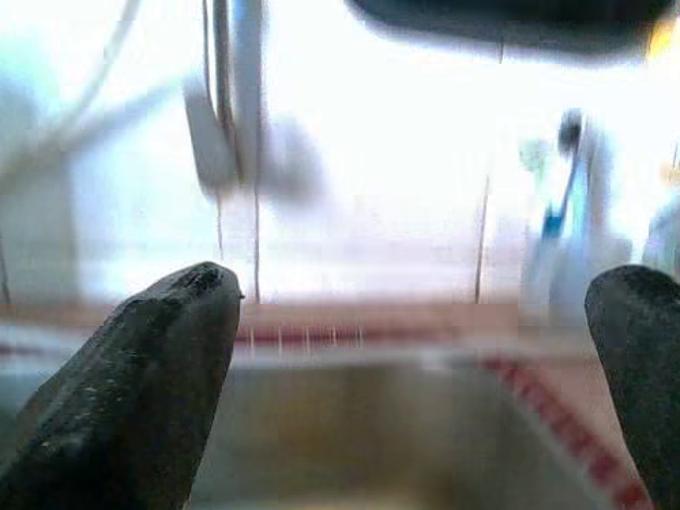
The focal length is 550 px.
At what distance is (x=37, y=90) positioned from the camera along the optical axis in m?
0.39

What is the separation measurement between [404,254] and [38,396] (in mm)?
415

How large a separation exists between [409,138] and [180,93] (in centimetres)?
17.9

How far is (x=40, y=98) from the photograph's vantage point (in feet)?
1.29

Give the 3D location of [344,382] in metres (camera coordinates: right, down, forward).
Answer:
(0.003, 0.089, 0.383)

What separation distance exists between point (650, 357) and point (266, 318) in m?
0.36

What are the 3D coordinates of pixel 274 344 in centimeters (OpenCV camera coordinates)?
(-4.5, 6.2, 38.4)

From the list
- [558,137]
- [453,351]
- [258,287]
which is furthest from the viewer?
[258,287]

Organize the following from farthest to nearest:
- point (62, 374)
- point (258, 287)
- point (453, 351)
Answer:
point (258, 287) > point (453, 351) > point (62, 374)

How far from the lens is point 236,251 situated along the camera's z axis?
444mm

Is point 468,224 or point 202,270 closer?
point 202,270

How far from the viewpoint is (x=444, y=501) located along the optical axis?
1.259 ft

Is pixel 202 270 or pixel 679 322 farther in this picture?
pixel 202 270

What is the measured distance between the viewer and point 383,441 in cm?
39.6

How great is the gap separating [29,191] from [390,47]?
0.953ft

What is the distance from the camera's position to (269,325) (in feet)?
1.35

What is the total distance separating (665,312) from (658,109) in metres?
0.38

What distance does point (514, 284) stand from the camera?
1.602 feet

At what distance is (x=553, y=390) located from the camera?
1.084 feet

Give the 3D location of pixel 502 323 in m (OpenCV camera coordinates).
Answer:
(0.128, 0.054, 0.425)

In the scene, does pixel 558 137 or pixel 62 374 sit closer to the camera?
pixel 62 374

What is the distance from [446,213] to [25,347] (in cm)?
32.6

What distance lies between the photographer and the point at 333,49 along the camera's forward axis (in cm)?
41.6
